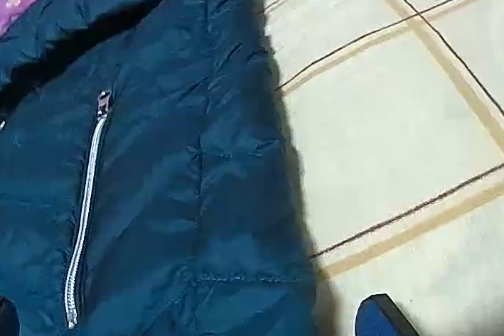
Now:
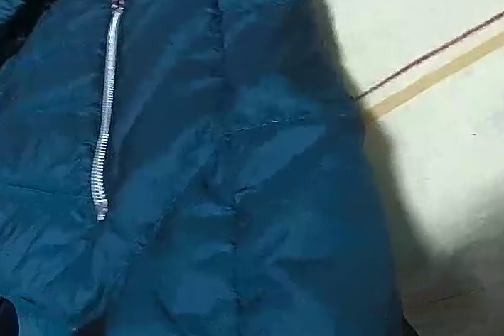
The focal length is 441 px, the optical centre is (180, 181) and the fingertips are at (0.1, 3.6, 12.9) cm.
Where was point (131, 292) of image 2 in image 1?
out of view
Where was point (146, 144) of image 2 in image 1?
[120, 272]
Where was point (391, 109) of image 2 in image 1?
[343, 270]
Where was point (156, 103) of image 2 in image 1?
[132, 233]
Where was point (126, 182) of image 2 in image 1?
[99, 303]
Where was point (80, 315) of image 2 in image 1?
out of view
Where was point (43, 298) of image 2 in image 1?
out of view
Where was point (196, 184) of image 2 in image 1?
[164, 320]
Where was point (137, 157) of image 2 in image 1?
[110, 282]
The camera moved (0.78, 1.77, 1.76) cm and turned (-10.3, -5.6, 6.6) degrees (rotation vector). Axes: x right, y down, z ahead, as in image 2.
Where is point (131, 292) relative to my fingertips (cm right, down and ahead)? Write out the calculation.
In image 1: out of view, so can't triangulate
Depth ≈ 11.7 cm
Right of the camera = (x - centre x) × depth / focal length = (131 - 180) × 11.7 / 441 = -1.3 cm
Down from the camera = (y - centre y) × depth / focal length = (292 - 181) × 11.7 / 441 = 2.9 cm
Offset = (right, down, depth) - fingertips = (-1.3, 2.9, 11.7) - (0.1, 3.6, 12.9) = (-1.4, -0.7, -1.2) cm
If I closed now, would that point be between the fingertips? yes
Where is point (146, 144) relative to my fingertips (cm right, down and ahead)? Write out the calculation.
In image 1: (120, 272)
Lens distortion: small
With the camera's turn undone = (120, 272) rotated by (10.3, 5.6, -6.6) degrees = (170, 195)
Shift in y = 195 - 144 = 51 px
Pixels from centre = 195 - 181 = 14 px
Depth = (focal length × move down - pixels from centre × move ahead) / shift = (441 × 1.77 - 14 × 1.76) / 51 = (780.57 - 24.64) / 51 = 755.93 / 51 = 14.8 cm
Right of the camera = (x - centre x) × depth / focal length = (146 - 180) × 14.8 / 441 = -1.1 cm
Down from the camera = (y - centre y) × depth / focal length = (144 - 181) × 14.8 / 441 = -1.2 cm
Offset = (right, down, depth) - fingertips = (-1.1, -1.2, 14.8) - (0.1, 3.6, 12.9) = (-1.2, -4.8, 1.9) cm
If I closed now, would that point be between the fingertips? no
